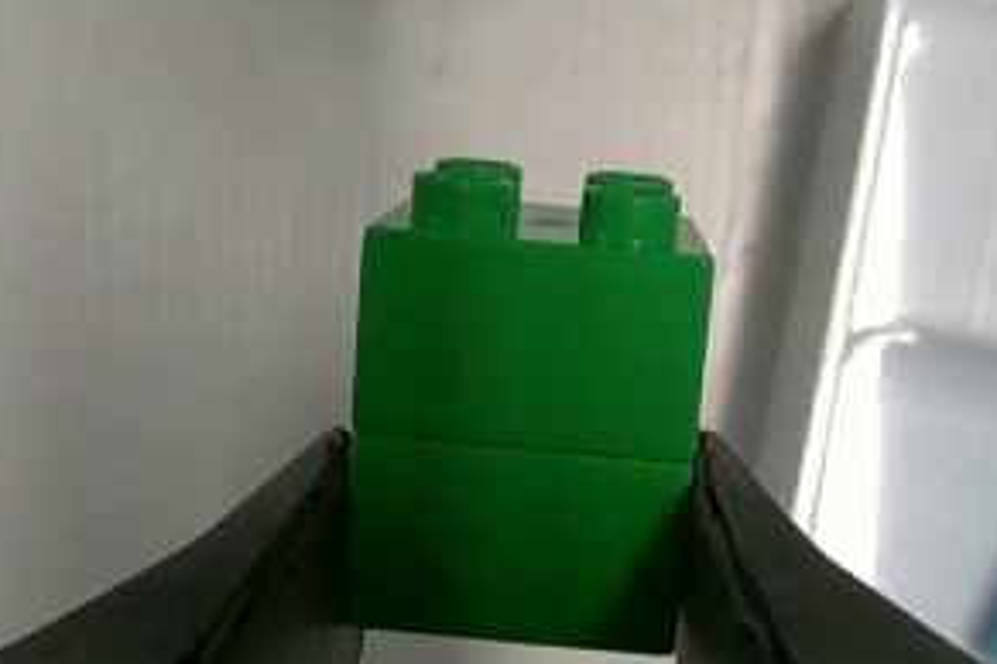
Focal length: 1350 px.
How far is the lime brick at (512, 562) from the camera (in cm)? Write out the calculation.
Physical size ≈ 1.8 cm
Endpoints: (506, 638), (522, 454)
Size in pixels = √((522 − 506)² + (638 − 454)²) = 185 px
Distance = focal length × physical size / size in pixels = 1350 × 1.8 / 185 = 13.1 cm
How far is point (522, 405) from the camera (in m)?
0.124
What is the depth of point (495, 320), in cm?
12.4
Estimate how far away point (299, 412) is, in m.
0.271
